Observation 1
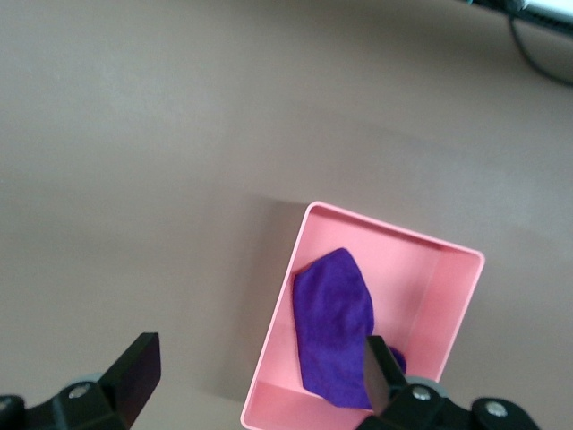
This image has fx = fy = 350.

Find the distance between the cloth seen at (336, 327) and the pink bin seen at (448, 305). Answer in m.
0.168 m
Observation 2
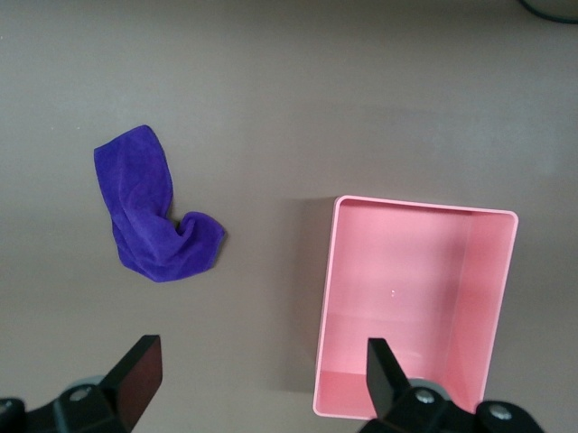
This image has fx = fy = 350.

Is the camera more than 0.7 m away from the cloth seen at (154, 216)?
no
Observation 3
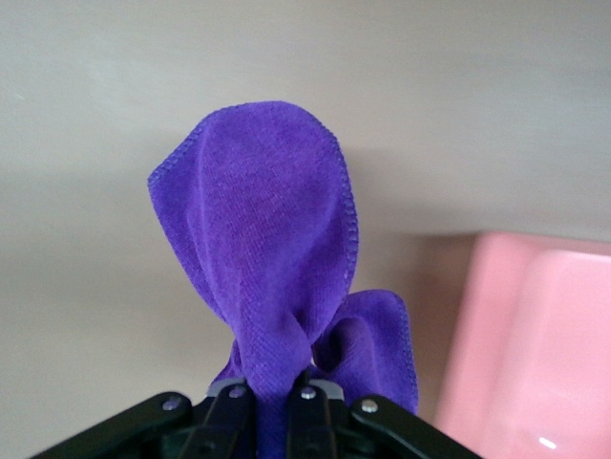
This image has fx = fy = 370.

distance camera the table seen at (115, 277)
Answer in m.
0.340 m
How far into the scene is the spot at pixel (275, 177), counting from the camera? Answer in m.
0.154 m
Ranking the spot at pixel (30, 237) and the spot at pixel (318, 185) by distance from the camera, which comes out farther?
the spot at pixel (30, 237)
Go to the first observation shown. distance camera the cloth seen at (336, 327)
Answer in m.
0.542 m
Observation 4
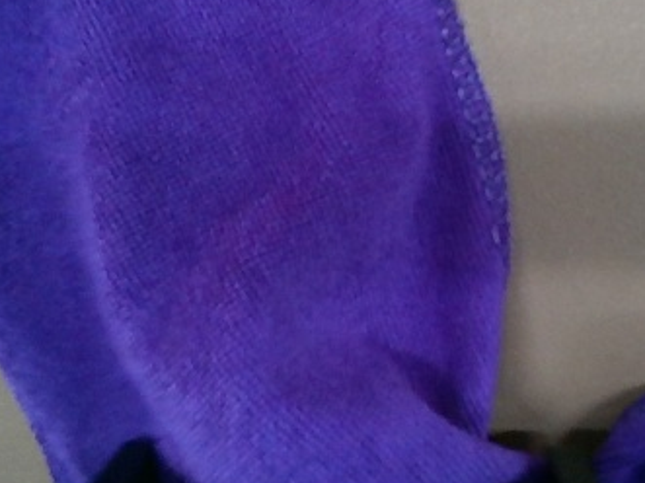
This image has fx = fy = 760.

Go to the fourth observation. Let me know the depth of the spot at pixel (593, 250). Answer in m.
0.142 m
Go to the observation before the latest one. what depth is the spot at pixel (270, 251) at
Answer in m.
0.148 m
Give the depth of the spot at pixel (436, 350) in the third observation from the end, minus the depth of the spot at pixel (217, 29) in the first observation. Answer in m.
0.085 m
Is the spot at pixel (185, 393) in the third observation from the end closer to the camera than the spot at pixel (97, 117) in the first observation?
no
